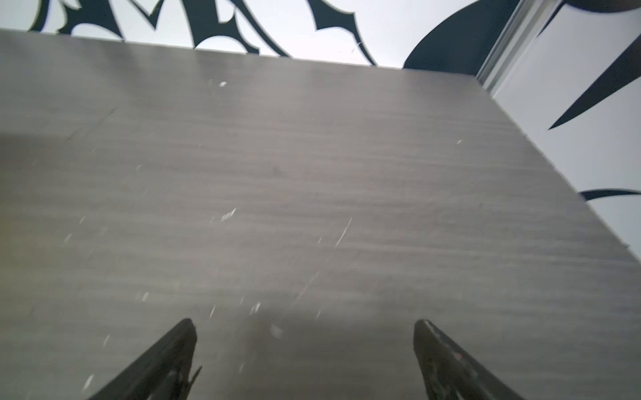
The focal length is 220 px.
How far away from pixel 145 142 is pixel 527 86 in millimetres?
528

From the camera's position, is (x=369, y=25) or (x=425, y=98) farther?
(x=369, y=25)

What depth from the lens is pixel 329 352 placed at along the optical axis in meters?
0.13

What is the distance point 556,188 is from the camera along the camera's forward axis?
236 millimetres

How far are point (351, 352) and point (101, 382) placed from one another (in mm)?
131

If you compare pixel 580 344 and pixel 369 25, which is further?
pixel 369 25

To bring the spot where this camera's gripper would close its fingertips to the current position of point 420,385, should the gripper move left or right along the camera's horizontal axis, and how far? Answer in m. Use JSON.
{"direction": "right", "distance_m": 0.057}

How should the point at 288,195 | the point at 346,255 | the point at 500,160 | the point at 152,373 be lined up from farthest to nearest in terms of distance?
the point at 500,160 > the point at 288,195 > the point at 346,255 > the point at 152,373

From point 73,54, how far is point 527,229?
2.109ft

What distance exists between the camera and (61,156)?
0.688 ft

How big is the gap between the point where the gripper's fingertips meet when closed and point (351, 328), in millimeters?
51

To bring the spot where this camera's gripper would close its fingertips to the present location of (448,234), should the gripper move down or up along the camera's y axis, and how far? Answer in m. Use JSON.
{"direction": "up", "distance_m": 0.024}

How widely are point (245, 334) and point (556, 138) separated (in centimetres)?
43.4

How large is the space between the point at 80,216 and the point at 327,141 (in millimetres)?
220

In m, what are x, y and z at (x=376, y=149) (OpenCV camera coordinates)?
(0.068, -0.052, 0.248)

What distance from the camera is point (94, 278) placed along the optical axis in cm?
14.5

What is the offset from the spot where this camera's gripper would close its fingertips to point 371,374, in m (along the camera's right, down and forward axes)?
(0.030, 0.038, 0.027)

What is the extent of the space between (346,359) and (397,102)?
30.5 cm

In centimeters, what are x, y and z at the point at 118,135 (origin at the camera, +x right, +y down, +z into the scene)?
(-20.3, -6.3, 23.2)

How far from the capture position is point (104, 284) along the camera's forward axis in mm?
143

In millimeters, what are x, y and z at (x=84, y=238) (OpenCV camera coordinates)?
(-165, 25, 161)

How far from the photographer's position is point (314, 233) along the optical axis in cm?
17.5

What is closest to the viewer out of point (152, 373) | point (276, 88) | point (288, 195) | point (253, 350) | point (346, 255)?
point (152, 373)

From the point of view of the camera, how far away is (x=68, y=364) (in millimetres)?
118

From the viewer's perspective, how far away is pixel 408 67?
0.41m

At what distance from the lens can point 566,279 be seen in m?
0.17

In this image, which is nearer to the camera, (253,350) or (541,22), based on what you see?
(253,350)
